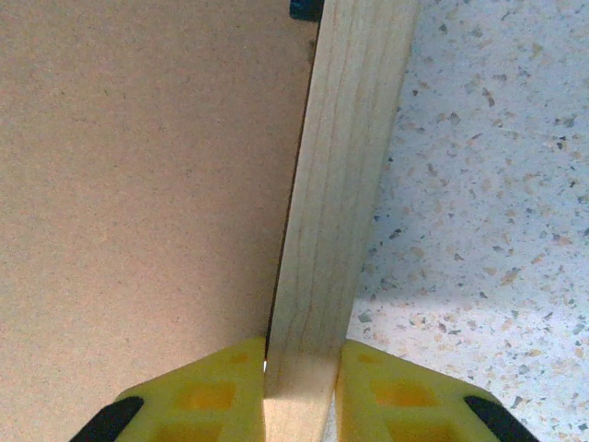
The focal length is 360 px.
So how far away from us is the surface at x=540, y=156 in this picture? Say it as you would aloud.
four inches
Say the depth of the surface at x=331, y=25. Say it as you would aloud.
three inches
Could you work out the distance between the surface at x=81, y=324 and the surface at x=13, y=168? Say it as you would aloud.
two inches
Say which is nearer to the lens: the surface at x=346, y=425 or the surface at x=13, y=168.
the surface at x=346, y=425
